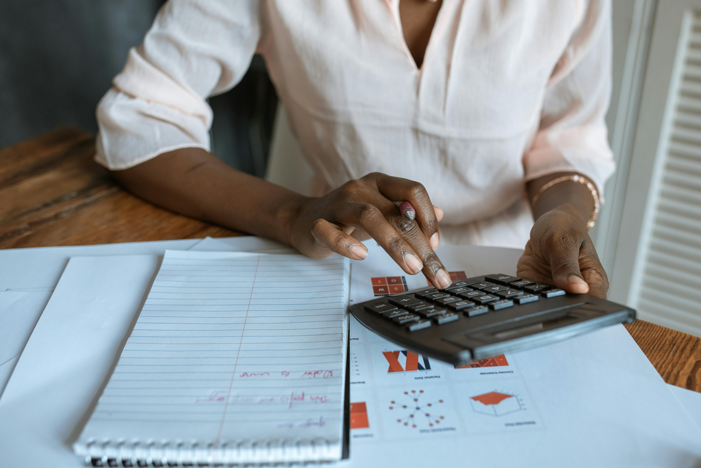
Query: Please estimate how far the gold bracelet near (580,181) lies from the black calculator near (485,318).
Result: 0.310 metres
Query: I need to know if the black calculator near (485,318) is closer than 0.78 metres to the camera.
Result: yes
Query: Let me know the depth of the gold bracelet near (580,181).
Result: 0.628 metres
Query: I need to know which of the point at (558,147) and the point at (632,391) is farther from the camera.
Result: the point at (558,147)
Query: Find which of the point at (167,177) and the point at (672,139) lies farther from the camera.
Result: the point at (672,139)
